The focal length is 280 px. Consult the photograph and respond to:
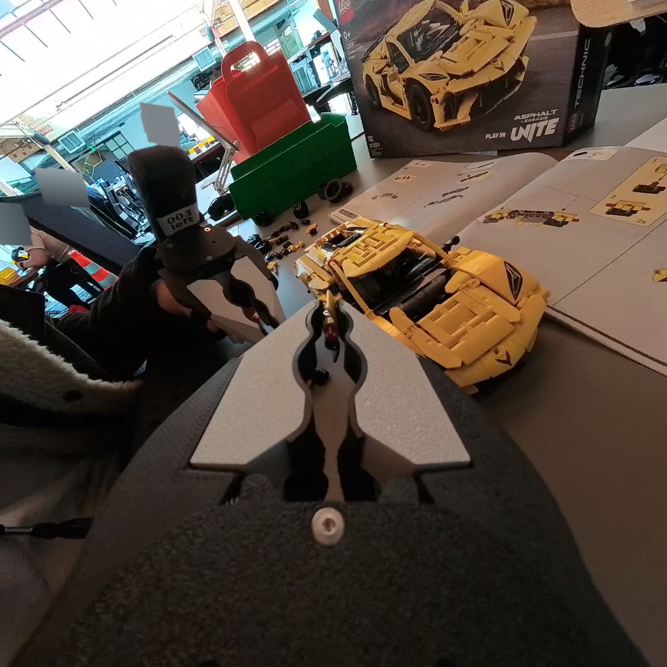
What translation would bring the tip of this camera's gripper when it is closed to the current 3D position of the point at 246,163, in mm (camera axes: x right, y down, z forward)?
(-226, -431, 581)

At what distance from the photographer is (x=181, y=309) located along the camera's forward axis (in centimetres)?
32.0

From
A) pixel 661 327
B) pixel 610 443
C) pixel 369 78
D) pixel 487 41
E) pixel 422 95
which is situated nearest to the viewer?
pixel 610 443

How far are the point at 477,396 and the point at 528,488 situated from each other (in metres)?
0.147

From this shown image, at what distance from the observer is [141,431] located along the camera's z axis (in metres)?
0.277

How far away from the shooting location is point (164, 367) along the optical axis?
34.6 centimetres

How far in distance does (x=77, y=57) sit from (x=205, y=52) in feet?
6.033

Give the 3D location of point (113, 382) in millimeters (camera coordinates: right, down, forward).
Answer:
(-249, 56, 316)

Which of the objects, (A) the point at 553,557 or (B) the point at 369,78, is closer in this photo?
(A) the point at 553,557

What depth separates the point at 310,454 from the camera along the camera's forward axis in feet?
0.706

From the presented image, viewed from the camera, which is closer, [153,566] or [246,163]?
[153,566]

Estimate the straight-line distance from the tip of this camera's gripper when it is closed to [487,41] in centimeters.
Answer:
43.2

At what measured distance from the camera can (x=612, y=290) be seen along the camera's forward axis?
0.657 feet

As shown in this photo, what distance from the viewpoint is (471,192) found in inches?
13.05

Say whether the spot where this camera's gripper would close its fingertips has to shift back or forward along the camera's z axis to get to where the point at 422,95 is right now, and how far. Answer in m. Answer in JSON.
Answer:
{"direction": "forward", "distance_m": 0.293}

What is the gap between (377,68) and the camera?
0.480m

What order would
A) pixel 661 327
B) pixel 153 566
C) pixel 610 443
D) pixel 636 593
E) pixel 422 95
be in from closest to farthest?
pixel 153 566 → pixel 636 593 → pixel 610 443 → pixel 661 327 → pixel 422 95

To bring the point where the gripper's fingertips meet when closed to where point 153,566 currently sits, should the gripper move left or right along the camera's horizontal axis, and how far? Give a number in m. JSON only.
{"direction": "left", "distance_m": 0.028}

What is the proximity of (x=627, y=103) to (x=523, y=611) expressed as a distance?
574 millimetres

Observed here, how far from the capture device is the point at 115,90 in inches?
176.66

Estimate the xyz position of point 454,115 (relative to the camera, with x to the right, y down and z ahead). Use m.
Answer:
(0.183, -0.331, 0.425)

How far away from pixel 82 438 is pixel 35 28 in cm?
681.5

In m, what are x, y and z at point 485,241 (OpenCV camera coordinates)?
(0.150, -0.090, 0.275)

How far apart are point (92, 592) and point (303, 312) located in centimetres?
9.4

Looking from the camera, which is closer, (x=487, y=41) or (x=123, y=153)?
(x=487, y=41)

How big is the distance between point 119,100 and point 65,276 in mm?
3910

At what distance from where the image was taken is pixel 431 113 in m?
0.451
